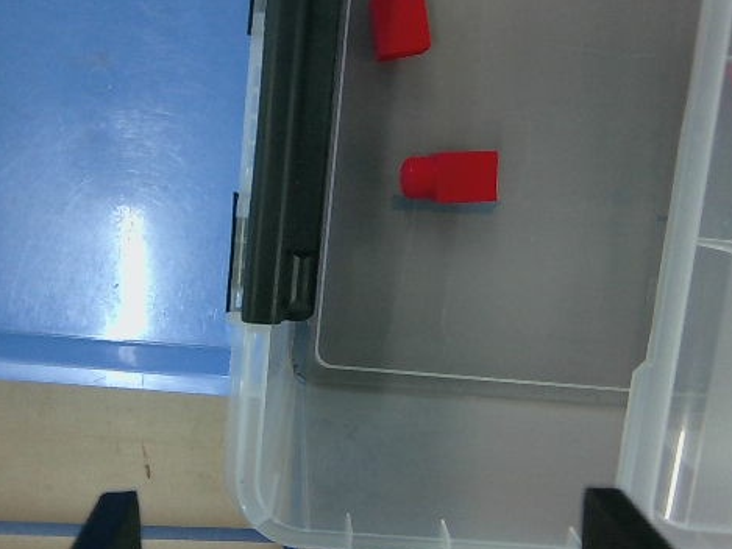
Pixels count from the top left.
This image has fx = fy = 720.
to point at the blocks @ (451, 178) how must the gripper move in left right and up down
In centimeters, please. Tell me briefly. Answer: 7.4 centimeters to the right and 6.3 centimeters up.
Depth to the blocks @ (451, 178), please. In centimeters, please. Tell me briefly. Answer: Depth: 44.0 centimeters.
